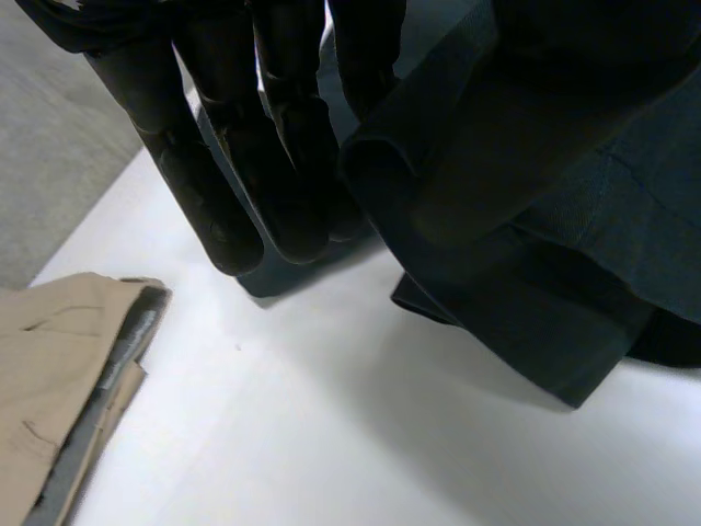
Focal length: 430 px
Prompt: Which of the point at (227, 284) and the point at (256, 344) is the camera farther from?
Response: The point at (227, 284)

Prompt: Based on this photo, what's the distance between the point at (239, 307) and the point at (256, 344)?
Response: 4.4 centimeters

Prompt: From the camera, how far is the point at (393, 324)?
Response: 23.7 centimeters

Prompt: From this vantage point, how far off is the point at (256, 410)?
Response: 25.3 centimeters

Prompt: Need depth of the point at (16, 269) from the camera.
Response: 61.9 centimeters

Prompt: I'd like to know the distance between the point at (256, 410) and the point at (16, 269).
Response: 57.2 centimeters

Prompt: The point at (239, 307) is less than 60 centimeters from camera, true?
Response: Yep

Prompt: depth from camera for the point at (122, 293)
Response: 35.8 centimeters

